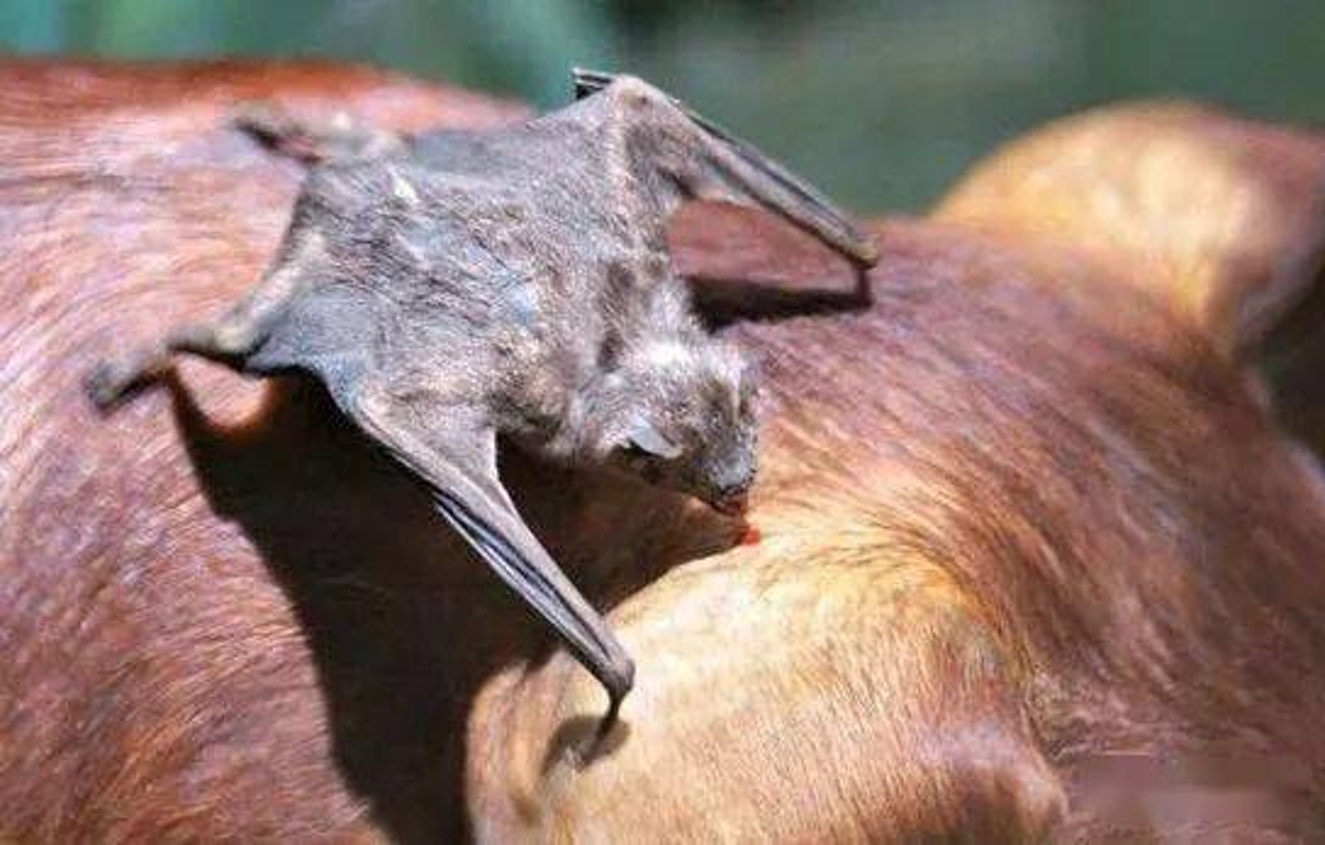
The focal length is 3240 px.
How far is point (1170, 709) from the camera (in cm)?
53.4
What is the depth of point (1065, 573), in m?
0.525
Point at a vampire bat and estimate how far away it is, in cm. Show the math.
Location: (512, 312)
Edges: (103, 364), (870, 261)
Apparent size = √((870 - 103)² + (364 - 261)²) = 774 px
Actual size ≈ 11.0 cm
Depth = focal length × actual size / apparent size = 3240 × 11.0 / 774 = 46.0 cm
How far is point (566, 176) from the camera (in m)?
0.476
